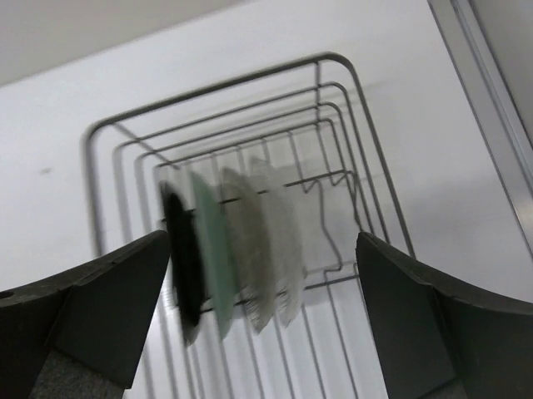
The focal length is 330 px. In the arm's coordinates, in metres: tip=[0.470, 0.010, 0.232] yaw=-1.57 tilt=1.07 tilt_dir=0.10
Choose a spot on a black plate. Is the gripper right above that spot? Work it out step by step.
Black plate: pixel (179, 262)
Spot straight below the gripper: (289, 247)
Error right in the picture ≈ -0.078 m
Error up in the picture ≈ -0.011 m
Picture right, in the arm's axes = (cos(yaw), sin(yaw)) = (cos(-1.57), sin(-1.57)) = (0.001, -1.000)
Picture up, in the arm's axes = (-sin(yaw), cos(yaw)) = (1.000, 0.001)
Move = error right * picture right + error up * picture up = -0.078 * (0.001, -1.000) + (-0.011) * (1.000, 0.001) = (-0.011, 0.078) m
Target = tip + move = (0.470, 0.010) + (-0.011, 0.078) = (0.459, 0.088) m
Length of the move = sqrt((-0.011)^2 + 0.078^2) = 0.079 m
Lined up (within 0.02 m)? 0.079 >= 0.02, so no
